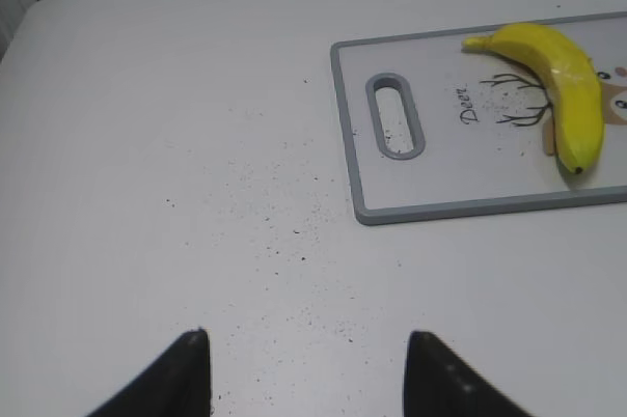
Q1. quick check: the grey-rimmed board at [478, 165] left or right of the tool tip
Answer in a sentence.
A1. Relative to the end effector, the grey-rimmed board at [478, 165] falls on the right.

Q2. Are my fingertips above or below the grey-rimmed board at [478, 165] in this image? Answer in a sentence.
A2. The fingertips appear below the grey-rimmed board at [478, 165] in the image.

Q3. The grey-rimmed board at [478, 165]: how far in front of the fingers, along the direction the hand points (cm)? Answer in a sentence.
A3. Along the gripper's pointing direction, the grey-rimmed board at [478, 165] lies ahead of the fingertips by 31.0 centimetres.

